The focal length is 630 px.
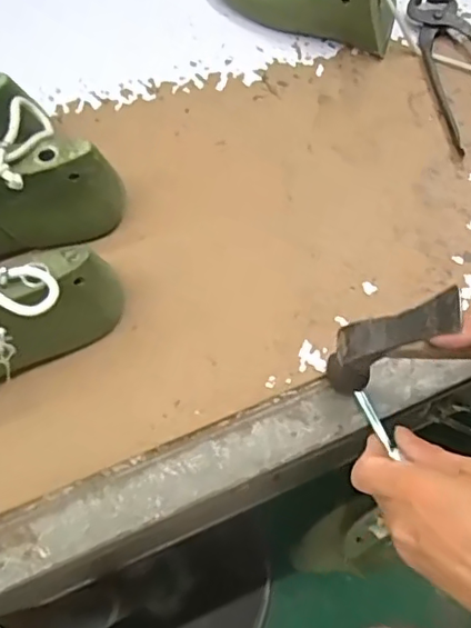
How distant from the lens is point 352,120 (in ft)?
1.64

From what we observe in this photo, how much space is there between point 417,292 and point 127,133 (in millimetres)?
261

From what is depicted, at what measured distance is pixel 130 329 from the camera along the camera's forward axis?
45.5 centimetres

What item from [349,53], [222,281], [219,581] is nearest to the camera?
[222,281]

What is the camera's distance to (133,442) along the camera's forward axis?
0.44 metres

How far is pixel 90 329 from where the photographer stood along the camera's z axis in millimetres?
433

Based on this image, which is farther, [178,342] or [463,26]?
[463,26]

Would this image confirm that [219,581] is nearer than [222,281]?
No

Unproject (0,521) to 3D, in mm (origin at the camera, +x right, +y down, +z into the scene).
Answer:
(-141, 124, 426)

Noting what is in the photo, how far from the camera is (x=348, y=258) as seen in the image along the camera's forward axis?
46.7 centimetres

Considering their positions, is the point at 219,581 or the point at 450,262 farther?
the point at 219,581

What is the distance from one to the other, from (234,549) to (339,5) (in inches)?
35.17

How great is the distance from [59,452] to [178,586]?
73.8 centimetres

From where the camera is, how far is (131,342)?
0.45 m

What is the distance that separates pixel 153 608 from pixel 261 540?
0.628 ft

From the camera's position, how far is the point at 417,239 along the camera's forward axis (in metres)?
0.47

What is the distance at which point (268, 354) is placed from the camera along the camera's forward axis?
1.474ft

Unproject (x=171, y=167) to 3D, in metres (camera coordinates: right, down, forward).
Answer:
(-0.050, -0.117, 0.500)

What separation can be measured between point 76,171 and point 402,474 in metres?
0.29

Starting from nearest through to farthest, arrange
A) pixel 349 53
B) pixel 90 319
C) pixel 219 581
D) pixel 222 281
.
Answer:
pixel 90 319, pixel 222 281, pixel 349 53, pixel 219 581

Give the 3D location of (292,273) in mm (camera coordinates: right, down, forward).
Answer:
(43, -31, 468)

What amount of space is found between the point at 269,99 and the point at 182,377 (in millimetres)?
240

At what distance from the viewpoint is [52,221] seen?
0.46 meters
